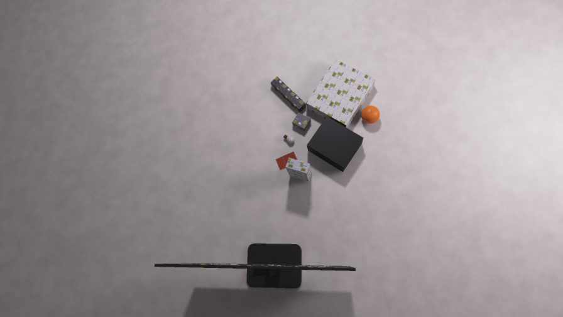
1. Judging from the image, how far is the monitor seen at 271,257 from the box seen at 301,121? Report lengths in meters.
0.58 metres
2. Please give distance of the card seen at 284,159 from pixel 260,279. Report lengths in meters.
0.50 metres
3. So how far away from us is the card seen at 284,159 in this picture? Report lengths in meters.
1.60 metres
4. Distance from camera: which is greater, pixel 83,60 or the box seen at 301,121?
pixel 83,60
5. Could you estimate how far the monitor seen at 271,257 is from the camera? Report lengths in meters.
1.49 metres
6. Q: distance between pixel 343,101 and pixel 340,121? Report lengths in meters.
0.09 metres
